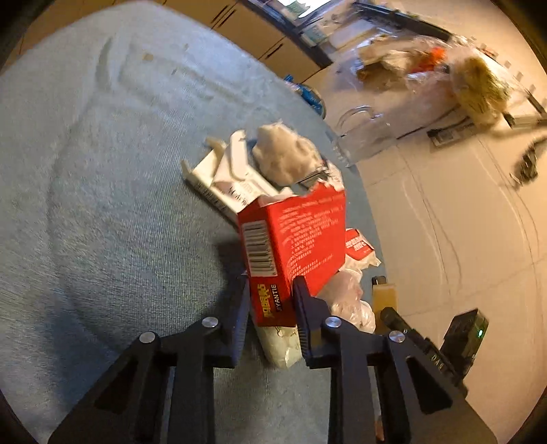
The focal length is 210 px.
Prompt: Please report how much more distance separates the camera from point (403,146) than from point (349,316). (in cm) Number only.
Response: 43.6

Prompt: Give me the difference in range between point (425,133) and point (140,292), the first being farther. (in cm) Number only.
Response: 44.1

Prompt: Find the real distance, not the image one, between point (151,254) and point (229,380). (in cm) Number only.
Response: 9.3

Prompt: What is the distance between the camera and point (157,250)? (in cm) Number only.
Response: 10.9

Prompt: So how far away from us is point (229,380) in this picture? (in cm) Number only.
Response: 10.7

